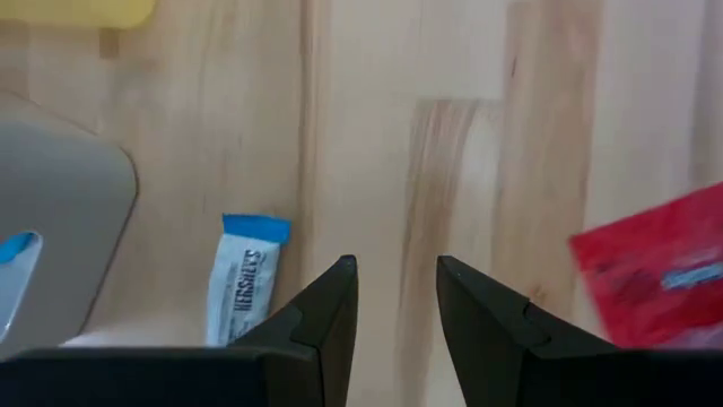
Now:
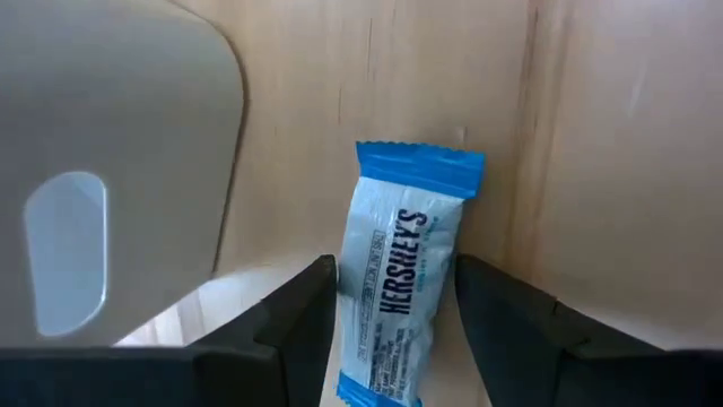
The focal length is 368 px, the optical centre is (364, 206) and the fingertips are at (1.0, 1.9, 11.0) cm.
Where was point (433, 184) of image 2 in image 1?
[264, 236]
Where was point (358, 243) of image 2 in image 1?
[222, 270]
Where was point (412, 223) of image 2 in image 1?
[253, 257]
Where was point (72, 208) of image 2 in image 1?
out of view
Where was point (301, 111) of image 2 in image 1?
[178, 200]
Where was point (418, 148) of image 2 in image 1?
[257, 217]
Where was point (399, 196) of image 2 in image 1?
[246, 242]
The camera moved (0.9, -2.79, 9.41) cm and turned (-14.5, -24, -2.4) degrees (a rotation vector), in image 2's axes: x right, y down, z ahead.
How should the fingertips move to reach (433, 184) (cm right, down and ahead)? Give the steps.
Match in image 1: (264, 236)
Lens distortion: small
Corrected for the turn = (264, 236) rotated by (14.5, 24, 2.4) degrees = (422, 140)
Shift in y = 140 - 184 = -44 px
Pixels from centre = 140 - 206 = -66 px
Depth = (focal length * move down - pixels from centre * move ahead) / shift = (368 * (-2.79) - (-66) * 9.41) / (-44) = (-1026.72 - (-621.06)) / (-44) = -405.66 / (-44) = 9.2 cm
Right of the camera = (x - centre x) * depth / focal length = (433 - 364) * 9.2 / 368 = 1.7 cm
Down from the camera = (y - centre y) * depth / focal length = (184 - 206) * 9.2 / 368 = -0.5 cm
From the fingertips = (right, down, depth) - fingertips = (1.7, -0.5, 9.2) - (1.0, 1.9, 11.0) = (0.7, -2.4, -1.8) cm
Would closing now pinch that exact spot? no
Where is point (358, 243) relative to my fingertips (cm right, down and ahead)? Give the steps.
Match in image 1: (222, 270)
Lens distortion: small
Corrected for the turn = (222, 270) rotated by (14.5, 24, 2.4) degrees = (383, 171)
Shift in y = 171 - 243 = -72 px
Pixels from centre = 171 - 206 = -35 px
Depth = (focal length * move down - pixels from centre * move ahead) / shift = (368 * (-2.79) - (-35) * 9.41) / (-72) = (-1026.72 - (-329.35)) / (-72) = -697.37 / (-72) = 9.7 cm
Right of the camera = (x - centre x) * depth / focal length = (358 - 364) * 9.7 / 368 = -0.2 cm
Down from the camera = (y - centre y) * depth / focal length = (243 - 206) * 9.7 / 368 = 1.0 cm
From the fingertips = (right, down, depth) - fingertips = (-0.2, 1.0, 9.7) - (1.0, 1.9, 11.0) = (-1.2, -0.9, -1.3) cm
Would closing now pinch that exact spot? maybe
